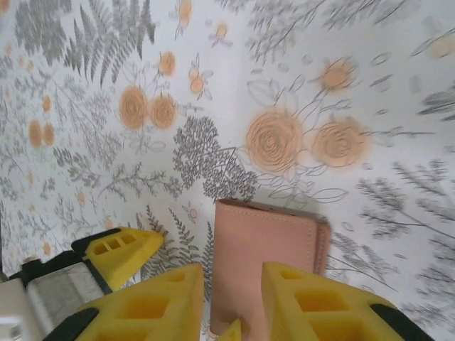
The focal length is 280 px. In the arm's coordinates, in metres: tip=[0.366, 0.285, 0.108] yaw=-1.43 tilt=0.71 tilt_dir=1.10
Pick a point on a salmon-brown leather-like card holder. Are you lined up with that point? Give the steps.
Salmon-brown leather-like card holder: at (254, 234)
Going straight down, the gripper lands at: (312, 224)
Gap right in the picture ≈ -0.037 m
Gap up in the picture ≈ -0.012 m
Picture right, in the arm's axes = (cos(yaw), sin(yaw)) = (cos(-1.43), sin(-1.43)) = (0.140, -0.990)
Picture up, in the arm's axes = (-sin(yaw), cos(yaw)) = (0.990, 0.140)
Move = gap right × picture right + gap up × picture up = -0.037 × (0.140, -0.990) + (-0.012) × (0.990, 0.140) = (-0.017, 0.035) m
New position = tip + move = (0.366, 0.285) + (-0.017, 0.035) = (0.349, 0.320) m
Length of the move = √((-0.017)² + 0.035²) = 0.039 m
Lined up (within 0.02 m)? 0.039 ≥ 0.02, so no
